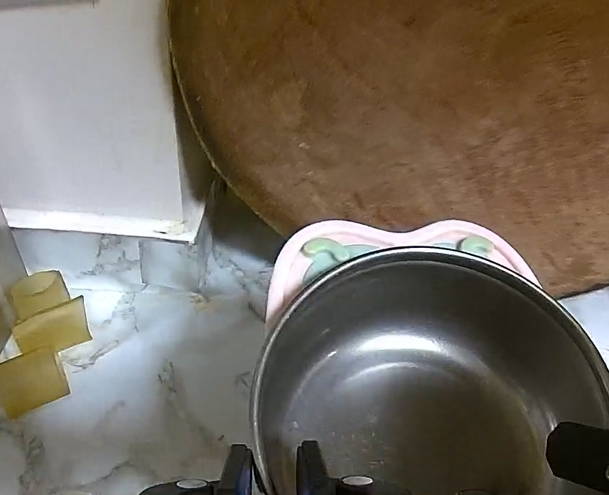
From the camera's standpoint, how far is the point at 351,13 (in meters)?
0.225

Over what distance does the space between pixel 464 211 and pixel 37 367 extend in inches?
10.70

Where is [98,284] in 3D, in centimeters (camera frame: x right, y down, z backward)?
(-14.1, 2.3, -35.5)

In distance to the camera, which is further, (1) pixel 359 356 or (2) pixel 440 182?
(2) pixel 440 182

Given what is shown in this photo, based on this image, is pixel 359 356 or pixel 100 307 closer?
pixel 359 356

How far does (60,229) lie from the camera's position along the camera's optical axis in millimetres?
323

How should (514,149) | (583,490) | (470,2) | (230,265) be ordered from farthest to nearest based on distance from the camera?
(230,265) > (514,149) > (470,2) > (583,490)

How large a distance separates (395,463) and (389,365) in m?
0.036

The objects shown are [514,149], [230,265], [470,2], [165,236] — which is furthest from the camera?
[230,265]

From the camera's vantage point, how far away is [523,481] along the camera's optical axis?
0.172 meters

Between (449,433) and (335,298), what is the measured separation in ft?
0.213

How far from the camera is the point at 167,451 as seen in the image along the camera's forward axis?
28.0cm

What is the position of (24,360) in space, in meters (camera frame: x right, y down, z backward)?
(-0.169, 0.065, -0.294)

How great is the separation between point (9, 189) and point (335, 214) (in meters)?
0.204

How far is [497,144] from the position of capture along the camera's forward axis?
276 millimetres

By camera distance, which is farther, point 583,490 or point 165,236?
point 165,236

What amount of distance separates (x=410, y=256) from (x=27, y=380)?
24.1 centimetres

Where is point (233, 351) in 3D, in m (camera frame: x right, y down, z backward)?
(-0.044, 0.065, -0.333)

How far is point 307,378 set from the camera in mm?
180

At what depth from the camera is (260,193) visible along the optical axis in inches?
11.93

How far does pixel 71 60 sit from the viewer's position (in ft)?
0.828

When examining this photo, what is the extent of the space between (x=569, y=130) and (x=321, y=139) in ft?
0.440

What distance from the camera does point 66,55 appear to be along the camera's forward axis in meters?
0.250
